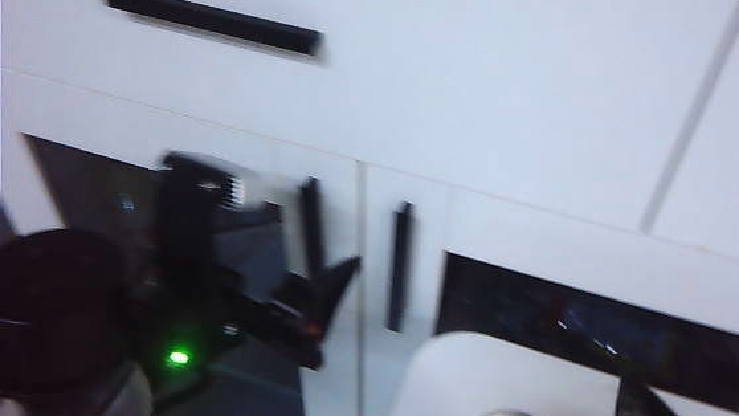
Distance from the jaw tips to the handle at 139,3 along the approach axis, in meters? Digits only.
0.312
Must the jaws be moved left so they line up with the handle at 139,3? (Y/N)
Y
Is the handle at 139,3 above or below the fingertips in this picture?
above
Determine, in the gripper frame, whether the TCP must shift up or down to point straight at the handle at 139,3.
down
